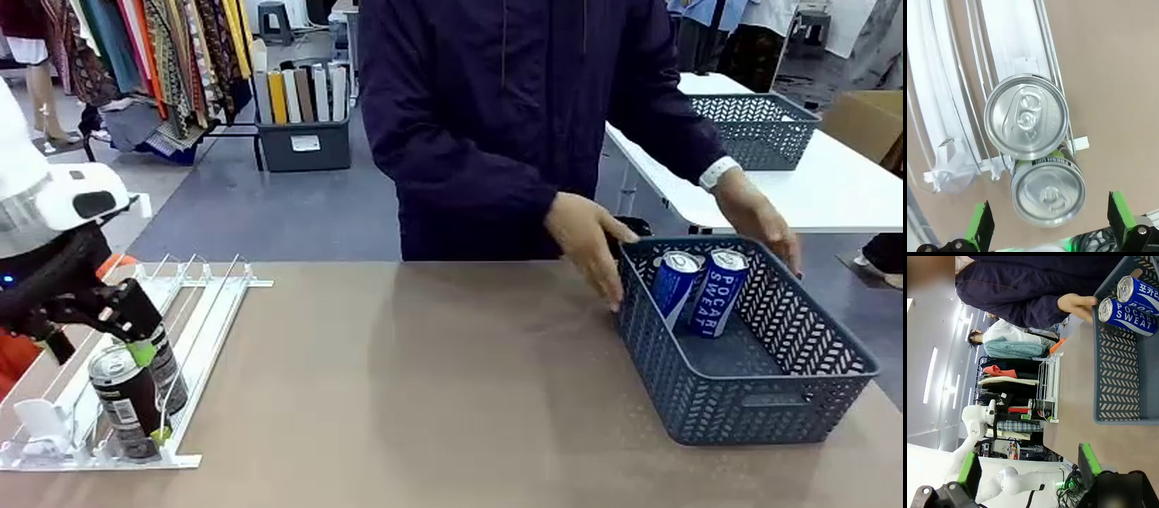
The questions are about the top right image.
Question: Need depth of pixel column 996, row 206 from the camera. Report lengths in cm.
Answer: 31.3

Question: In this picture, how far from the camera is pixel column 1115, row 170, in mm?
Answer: 305

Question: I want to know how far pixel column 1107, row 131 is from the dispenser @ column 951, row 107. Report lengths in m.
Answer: 0.219

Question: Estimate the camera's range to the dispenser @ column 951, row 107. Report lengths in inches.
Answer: 10.8

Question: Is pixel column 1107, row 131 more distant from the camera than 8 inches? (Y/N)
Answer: Y

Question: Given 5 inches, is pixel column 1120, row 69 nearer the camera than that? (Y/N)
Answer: N

